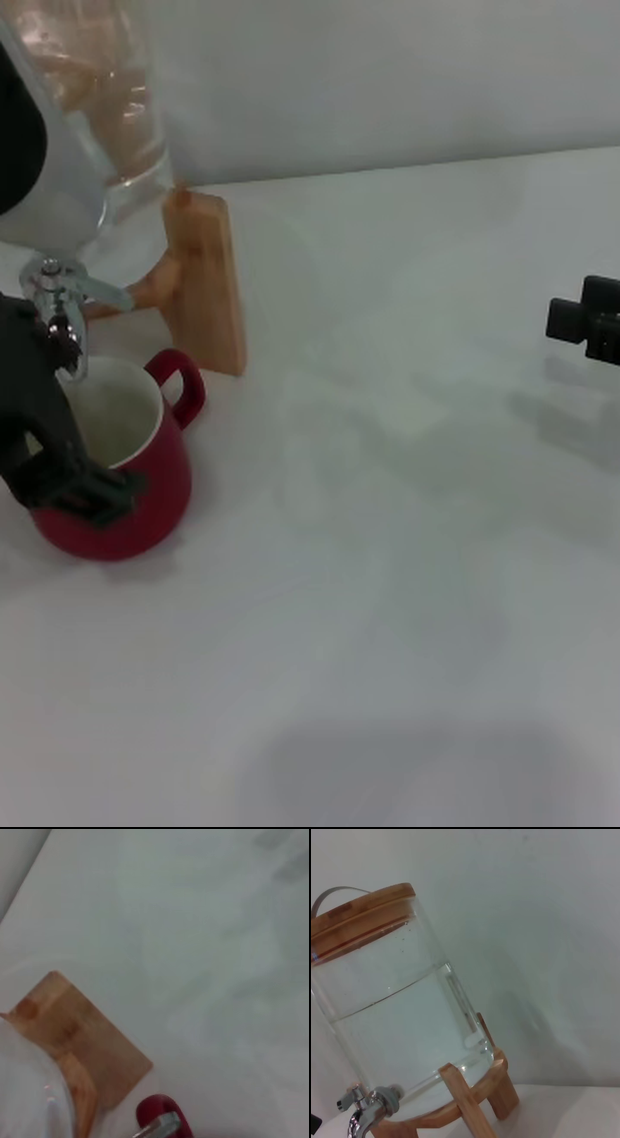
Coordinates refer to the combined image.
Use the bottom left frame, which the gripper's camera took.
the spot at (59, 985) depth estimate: 25.5 cm
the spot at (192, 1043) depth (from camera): 37.1 cm
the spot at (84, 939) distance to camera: 43.5 cm
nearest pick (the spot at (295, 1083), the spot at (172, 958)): the spot at (295, 1083)
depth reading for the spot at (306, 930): 37.9 cm
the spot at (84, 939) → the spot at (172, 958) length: 7.8 cm
